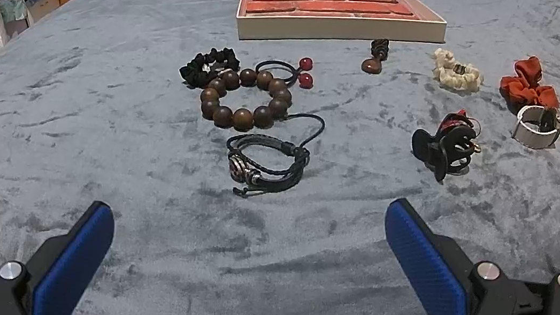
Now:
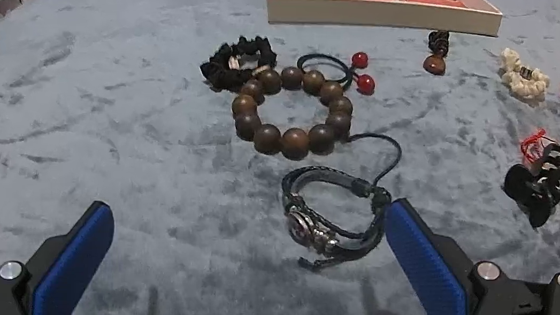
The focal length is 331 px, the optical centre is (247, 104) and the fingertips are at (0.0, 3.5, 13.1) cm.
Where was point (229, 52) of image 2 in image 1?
[202, 59]
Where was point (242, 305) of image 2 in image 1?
[191, 218]
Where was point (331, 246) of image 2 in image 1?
[255, 179]
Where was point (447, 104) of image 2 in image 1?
[373, 93]
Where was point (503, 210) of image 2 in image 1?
[408, 167]
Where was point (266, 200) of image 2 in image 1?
[217, 155]
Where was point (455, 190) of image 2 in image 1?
[366, 151]
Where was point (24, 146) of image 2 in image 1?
[43, 127]
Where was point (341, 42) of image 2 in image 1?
[295, 52]
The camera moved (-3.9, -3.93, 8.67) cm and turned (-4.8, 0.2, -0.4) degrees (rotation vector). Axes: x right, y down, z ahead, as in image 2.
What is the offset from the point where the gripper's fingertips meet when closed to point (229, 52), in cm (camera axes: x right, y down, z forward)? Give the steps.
Match in image 1: (202, 59)
Lens distortion: small
Without the rotation = (202, 59) rotated by (4.8, -0.2, 0.4) degrees = (201, 30)
Parallax in x = 201 - 229 = -28 px
Pixels from centre = 201 - 247 = -46 px
Depth = (focal length * move right - pixels from centre * move ahead) / parallax = (331 * (-3.9) - (-46) * 8.67) / (-28) = (-1290.9 - (-398.82)) / (-28) = -892.08 / (-28) = 31.9 cm
Right of the camera = (x - centre x) * depth / focal length = (229 - 247) * 31.9 / 331 = -1.7 cm
Down from the camera = (y - centre y) * depth / focal length = (52 - 104) * 31.9 / 331 = -5.0 cm
Offset = (right, down, depth) - fingertips = (-1.7, -5.0, 31.9) - (0.0, 3.5, 13.1) = (-1.7, -8.5, 18.8) cm
Would closing now pinch that exact spot? no
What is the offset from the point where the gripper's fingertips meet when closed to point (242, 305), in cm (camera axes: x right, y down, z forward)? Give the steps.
Match in image 1: (191, 218)
Lens distortion: too large to triangulate
Depth by eye ≈ 14.5 cm
Right of the camera ≈ -0.2 cm
Down from the camera ≈ 10.2 cm
Offset = (right, down, depth) - fingertips = (-0.2, 10.2, 14.5) - (0.0, 3.5, 13.1) = (-0.2, 6.7, 1.4) cm
Would closing now pinch that exact spot? no
